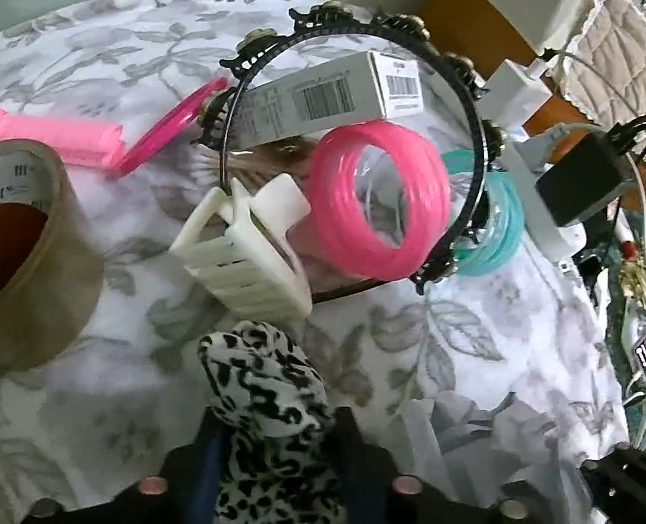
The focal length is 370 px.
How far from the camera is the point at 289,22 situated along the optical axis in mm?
295

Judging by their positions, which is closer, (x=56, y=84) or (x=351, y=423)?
(x=351, y=423)

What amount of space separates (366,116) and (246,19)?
256mm

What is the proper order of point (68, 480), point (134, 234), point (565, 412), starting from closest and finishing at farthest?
point (68, 480)
point (134, 234)
point (565, 412)

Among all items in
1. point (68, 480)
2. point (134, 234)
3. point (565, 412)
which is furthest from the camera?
point (565, 412)

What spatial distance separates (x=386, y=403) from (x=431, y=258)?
2.63 inches

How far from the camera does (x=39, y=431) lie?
0.101m

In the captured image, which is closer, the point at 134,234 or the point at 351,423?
the point at 351,423

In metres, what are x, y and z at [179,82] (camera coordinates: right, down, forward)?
(-0.091, -0.127, 0.214)

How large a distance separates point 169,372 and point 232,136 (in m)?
0.102

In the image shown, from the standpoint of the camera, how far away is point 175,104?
0.201 metres

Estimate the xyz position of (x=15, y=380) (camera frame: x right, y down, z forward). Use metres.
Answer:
(-0.128, 0.045, 0.106)

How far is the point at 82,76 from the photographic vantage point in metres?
0.199

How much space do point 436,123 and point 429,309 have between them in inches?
6.47

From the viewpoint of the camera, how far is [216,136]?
13.9cm

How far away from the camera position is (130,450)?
110 mm

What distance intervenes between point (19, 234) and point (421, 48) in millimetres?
173

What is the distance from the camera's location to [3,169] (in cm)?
10.7

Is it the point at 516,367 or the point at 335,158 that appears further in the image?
the point at 516,367

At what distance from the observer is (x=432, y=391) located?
0.158m

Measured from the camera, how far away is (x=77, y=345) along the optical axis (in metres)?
0.123

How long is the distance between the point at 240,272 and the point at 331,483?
3.01 inches

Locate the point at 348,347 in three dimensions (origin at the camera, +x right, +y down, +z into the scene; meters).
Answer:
(0.012, 0.037, 0.156)
